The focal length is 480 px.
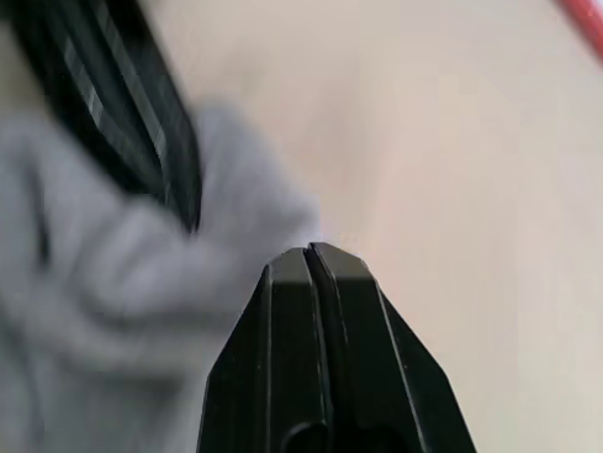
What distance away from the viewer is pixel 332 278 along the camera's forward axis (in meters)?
0.074

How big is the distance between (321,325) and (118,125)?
3.29 inches

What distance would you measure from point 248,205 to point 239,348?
7.3 centimetres

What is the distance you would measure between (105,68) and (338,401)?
10.5 centimetres

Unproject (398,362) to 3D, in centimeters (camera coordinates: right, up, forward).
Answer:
(1.3, -1.8, 6.4)

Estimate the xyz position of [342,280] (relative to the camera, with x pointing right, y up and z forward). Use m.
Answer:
(0.006, -0.008, 0.073)

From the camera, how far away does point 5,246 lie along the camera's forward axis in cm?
10.9

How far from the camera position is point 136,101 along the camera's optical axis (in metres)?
0.125

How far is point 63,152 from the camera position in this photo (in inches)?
4.73

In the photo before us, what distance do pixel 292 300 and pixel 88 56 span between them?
0.092 m

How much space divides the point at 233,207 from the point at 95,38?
0.058 m

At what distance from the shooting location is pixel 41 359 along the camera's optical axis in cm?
10.3

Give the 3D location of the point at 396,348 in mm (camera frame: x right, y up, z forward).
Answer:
(13, -16, 66)

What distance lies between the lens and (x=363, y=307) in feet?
0.230

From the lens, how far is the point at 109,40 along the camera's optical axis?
4.88 inches

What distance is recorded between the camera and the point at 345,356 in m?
0.064

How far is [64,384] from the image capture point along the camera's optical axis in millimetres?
103

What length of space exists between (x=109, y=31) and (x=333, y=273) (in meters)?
0.096
